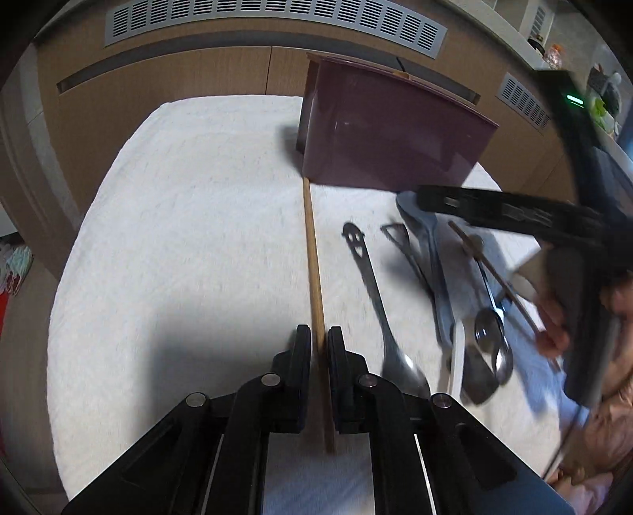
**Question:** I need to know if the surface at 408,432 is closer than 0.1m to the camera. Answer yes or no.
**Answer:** Yes

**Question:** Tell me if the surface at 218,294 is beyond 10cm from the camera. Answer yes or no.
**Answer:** Yes

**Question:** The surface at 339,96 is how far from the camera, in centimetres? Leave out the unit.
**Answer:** 13.2

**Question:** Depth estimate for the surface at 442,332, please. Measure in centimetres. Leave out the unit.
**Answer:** 13.9

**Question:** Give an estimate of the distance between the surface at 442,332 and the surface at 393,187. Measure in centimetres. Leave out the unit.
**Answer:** 13.7

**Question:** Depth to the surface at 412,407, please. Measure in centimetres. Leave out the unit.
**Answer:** 6.6

